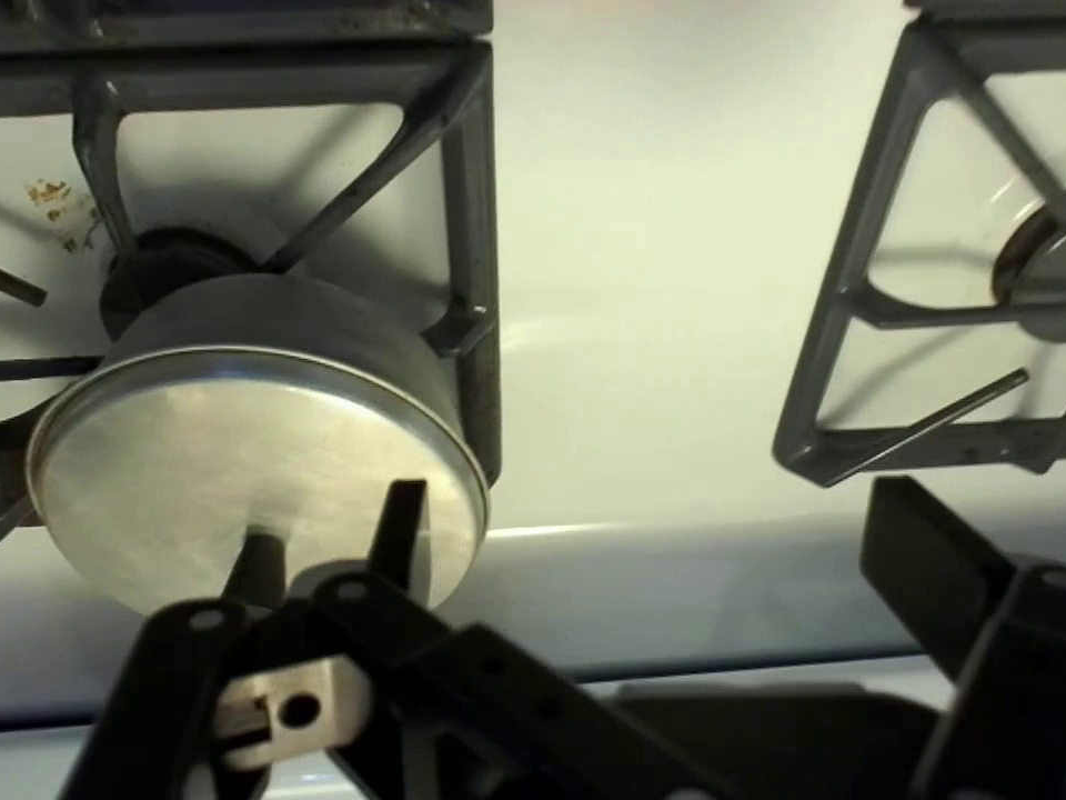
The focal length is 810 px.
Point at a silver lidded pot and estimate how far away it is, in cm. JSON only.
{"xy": [228, 466], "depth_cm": 26.8}
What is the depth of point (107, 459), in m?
0.266
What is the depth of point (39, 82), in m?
0.265
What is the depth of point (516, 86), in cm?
28.4
